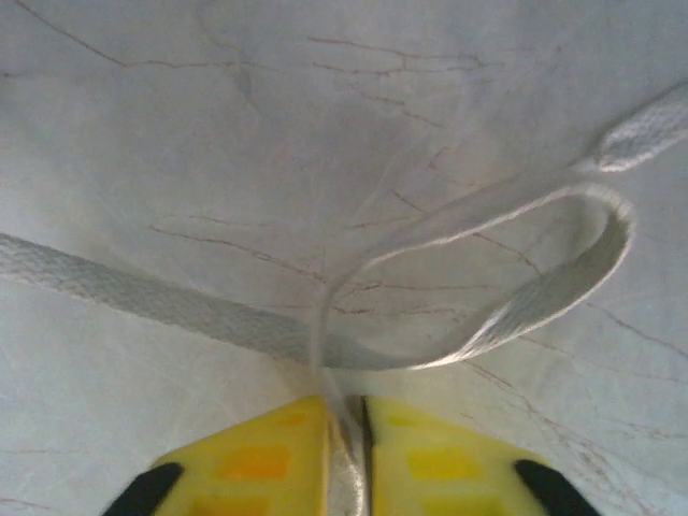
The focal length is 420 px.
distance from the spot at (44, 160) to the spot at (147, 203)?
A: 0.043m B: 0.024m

B: 0.024m

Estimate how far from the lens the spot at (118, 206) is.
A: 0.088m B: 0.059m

A: 0.088m

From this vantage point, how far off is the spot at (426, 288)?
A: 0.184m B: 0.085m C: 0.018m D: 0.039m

B: 0.085m

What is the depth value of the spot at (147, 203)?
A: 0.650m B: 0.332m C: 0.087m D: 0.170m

C: 0.087m

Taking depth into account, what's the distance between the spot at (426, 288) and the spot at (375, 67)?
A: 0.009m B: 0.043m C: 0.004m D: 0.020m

B: 0.043m

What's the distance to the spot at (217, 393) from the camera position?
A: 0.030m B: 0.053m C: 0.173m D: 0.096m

D: 0.096m

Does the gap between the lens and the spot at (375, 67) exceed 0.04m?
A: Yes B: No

A: Yes

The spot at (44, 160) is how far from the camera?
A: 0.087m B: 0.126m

A: 0.087m

